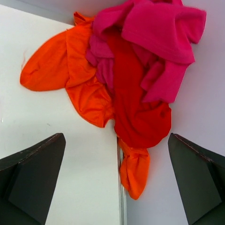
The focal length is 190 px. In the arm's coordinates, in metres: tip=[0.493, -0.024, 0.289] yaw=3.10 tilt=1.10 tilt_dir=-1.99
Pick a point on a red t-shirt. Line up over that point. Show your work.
Red t-shirt: at (138, 113)
Going straight down, the gripper lands at: (36, 135)
Gap right in the image ≈ 0.199 m
Gap up in the image ≈ 0.051 m
Image right, in the arm's axes = (cos(yaw), sin(yaw)) = (cos(3.10), sin(3.10)) = (-0.999, 0.042)
Image up, in the arm's axes = (-sin(yaw), cos(yaw)) = (-0.042, -0.999)
Move = gap right × image right + gap up × image up = 0.199 × (-0.999, 0.042) + 0.051 × (-0.042, -0.999) = (-0.201, -0.043) m
Goal = tip + move = (0.493, -0.024) + (-0.201, -0.043) = (0.292, -0.067) m
Length of the move = √((-0.201)² + (-0.043)²) = 0.206 m
Lined up before moving (within 0.02 m)? 0.206 ≥ 0.02, so no
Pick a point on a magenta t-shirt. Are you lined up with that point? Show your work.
Magenta t-shirt: at (159, 28)
Going straight down, the gripper lands at: (36, 135)
Gap right in the image ≈ 0.130 m
Gap up in the image ≈ 0.172 m
Image right, in the arm's axes = (cos(yaw), sin(yaw)) = (cos(3.10), sin(3.10)) = (-0.999, 0.042)
Image up, in the arm's axes = (-sin(yaw), cos(yaw)) = (-0.042, -0.999)
Move = gap right × image right + gap up × image up = 0.130 × (-0.999, 0.042) + 0.172 × (-0.042, -0.999) = (-0.137, -0.166) m
Goal = tip + move = (0.493, -0.024) + (-0.137, -0.166) = (0.356, -0.190) m
Length of the move = √((-0.137)² + (-0.166)²) = 0.215 m
Lined up (within 0.02 m)? 0.215 ≥ 0.02, so no
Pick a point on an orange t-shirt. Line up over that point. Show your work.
Orange t-shirt: at (84, 89)
Going straight down, the gripper lands at: (36, 135)
Gap right in the image ≈ 0.102 m
Gap up in the image ≈ 0.109 m
Image right, in the arm's axes = (cos(yaw), sin(yaw)) = (cos(3.10), sin(3.10)) = (-0.999, 0.042)
Image up, in the arm's axes = (-sin(yaw), cos(yaw)) = (-0.042, -0.999)
Move = gap right × image right + gap up × image up = 0.102 × (-0.999, 0.042) + 0.109 × (-0.042, -0.999) = (-0.106, -0.105) m
Goal = tip + move = (0.493, -0.024) + (-0.106, -0.105) = (0.387, -0.129) m
Length of the move = √((-0.106)² + (-0.105)²) = 0.149 m
Lined up before moving (within 0.02 m)? 0.149 ≥ 0.02, so no
